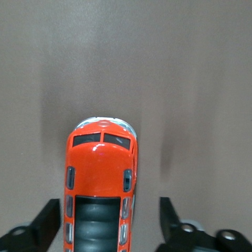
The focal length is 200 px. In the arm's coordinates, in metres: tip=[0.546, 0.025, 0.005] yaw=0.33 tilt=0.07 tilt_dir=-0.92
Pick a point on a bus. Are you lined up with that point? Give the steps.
Bus: at (108, 209)
Where the gripper would land: (110, 205)
Error right in the picture ~ 0.001 m
Error up in the picture ~ 0.020 m
Picture right, in the arm's axes = (cos(yaw), sin(yaw)) = (cos(0.33), sin(0.33)) = (0.946, 0.324)
Picture up, in the arm's axes = (-sin(yaw), cos(yaw)) = (-0.324, 0.946)
Move = error right * picture right + error up * picture up = 0.001 * (0.946, 0.324) + 0.020 * (-0.324, 0.946) = (-0.006, 0.019) m
New position = tip + move = (0.546, 0.025) + (-0.006, 0.019) = (0.540, 0.044) m
Length of the move = sqrt((-0.006)**2 + 0.019**2) = 0.01992 m
Lined up (within 0.02 m)? 0.01992 < 0.02, so yes
